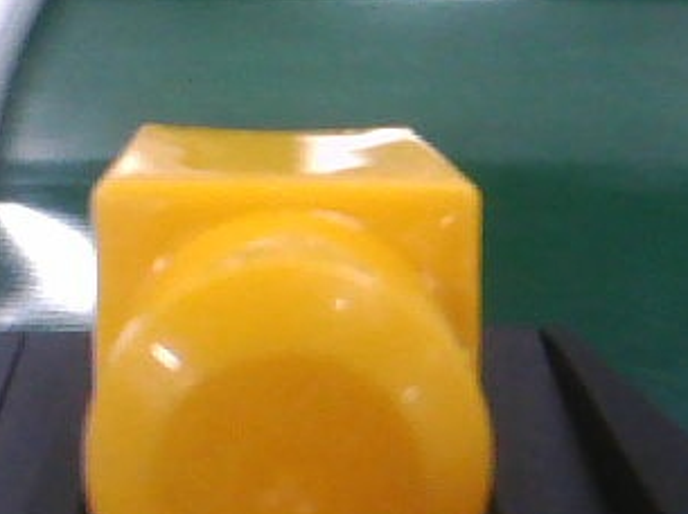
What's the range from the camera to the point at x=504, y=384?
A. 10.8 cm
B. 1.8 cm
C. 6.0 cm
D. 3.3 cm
A
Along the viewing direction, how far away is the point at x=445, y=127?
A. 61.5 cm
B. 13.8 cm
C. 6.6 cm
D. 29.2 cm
A
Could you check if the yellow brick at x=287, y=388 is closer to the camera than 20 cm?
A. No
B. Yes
B
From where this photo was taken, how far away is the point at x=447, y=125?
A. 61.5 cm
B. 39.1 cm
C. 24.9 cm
A
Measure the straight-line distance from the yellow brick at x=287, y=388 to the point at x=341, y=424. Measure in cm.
0.5 cm
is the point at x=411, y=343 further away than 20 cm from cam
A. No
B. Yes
A
